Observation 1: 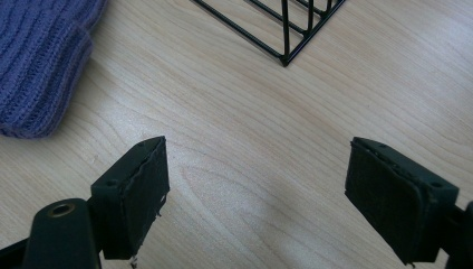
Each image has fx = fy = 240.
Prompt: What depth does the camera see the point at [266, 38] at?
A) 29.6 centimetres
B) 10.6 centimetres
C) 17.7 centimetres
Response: C

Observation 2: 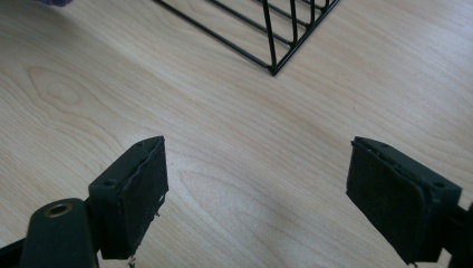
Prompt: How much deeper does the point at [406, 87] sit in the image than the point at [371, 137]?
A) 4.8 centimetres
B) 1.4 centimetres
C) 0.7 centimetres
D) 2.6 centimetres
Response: D

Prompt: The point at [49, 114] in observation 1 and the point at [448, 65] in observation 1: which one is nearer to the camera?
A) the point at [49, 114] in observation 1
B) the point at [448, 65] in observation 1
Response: A

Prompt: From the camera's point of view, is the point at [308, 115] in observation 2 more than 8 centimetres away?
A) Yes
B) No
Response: A

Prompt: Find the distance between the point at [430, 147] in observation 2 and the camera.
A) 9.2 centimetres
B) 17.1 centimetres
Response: B

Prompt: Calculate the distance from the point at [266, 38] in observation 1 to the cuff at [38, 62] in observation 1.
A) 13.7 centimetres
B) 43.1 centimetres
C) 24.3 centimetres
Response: A

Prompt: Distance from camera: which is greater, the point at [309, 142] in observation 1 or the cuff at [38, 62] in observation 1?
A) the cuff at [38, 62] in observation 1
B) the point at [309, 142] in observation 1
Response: B

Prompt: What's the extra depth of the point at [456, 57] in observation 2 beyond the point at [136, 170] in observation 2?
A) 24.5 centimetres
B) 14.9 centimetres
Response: B

